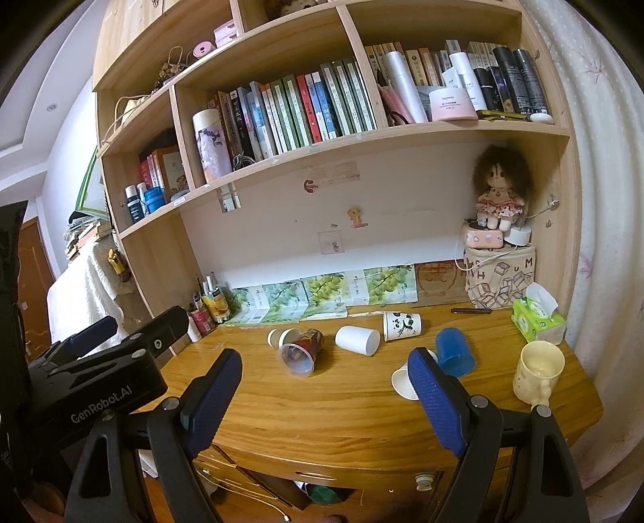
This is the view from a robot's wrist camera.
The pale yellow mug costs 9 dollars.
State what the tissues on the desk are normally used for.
Tissues are normally used for wiping the nose, hands or small spills.
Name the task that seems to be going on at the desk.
Tidying or picking up cups
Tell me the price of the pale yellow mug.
The pale yellow mug costs 9 dollars.
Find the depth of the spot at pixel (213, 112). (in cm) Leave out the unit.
40.1
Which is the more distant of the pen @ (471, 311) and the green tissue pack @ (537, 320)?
pen
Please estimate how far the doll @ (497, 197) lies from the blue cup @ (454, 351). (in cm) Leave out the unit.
39.6
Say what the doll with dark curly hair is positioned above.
The doll is above a patterned fabric basket, near a small pink object.
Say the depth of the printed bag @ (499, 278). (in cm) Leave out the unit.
52.2
